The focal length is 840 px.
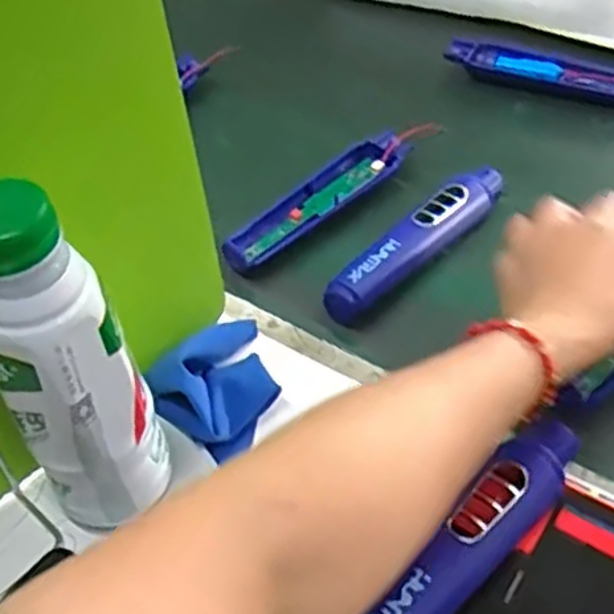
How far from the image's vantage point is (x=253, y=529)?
279 mm

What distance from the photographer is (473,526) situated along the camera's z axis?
1.322ft

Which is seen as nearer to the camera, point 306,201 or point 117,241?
point 117,241

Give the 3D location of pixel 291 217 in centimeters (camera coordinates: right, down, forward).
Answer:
(-1.1, -6.4, 59.7)

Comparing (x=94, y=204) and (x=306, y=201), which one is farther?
(x=306, y=201)

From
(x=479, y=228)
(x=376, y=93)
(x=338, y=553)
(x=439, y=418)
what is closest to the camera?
(x=338, y=553)

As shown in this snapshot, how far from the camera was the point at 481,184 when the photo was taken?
61.1 centimetres

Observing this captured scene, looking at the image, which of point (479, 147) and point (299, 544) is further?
point (479, 147)

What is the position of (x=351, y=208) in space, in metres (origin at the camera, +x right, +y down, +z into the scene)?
(0.032, -0.072, 0.608)

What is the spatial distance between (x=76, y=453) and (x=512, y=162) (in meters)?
0.406

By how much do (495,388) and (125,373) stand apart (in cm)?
16.5

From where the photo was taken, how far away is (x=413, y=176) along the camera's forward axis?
2.060 ft

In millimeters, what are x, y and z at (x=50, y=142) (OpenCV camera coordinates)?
(-120, -77, 385)

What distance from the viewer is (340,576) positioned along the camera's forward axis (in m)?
0.300

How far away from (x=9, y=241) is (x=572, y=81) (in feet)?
1.755

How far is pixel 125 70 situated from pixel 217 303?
6.33 inches

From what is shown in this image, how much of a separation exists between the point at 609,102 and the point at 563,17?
4.12 inches

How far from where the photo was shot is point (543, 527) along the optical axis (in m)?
0.424

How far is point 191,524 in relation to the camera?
27.1 cm

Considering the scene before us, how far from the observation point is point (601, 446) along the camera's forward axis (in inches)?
20.46

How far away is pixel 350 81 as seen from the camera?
823mm

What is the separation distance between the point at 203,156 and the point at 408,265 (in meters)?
0.252

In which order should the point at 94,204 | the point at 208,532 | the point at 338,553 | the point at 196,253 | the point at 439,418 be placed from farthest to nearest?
the point at 196,253, the point at 94,204, the point at 439,418, the point at 338,553, the point at 208,532
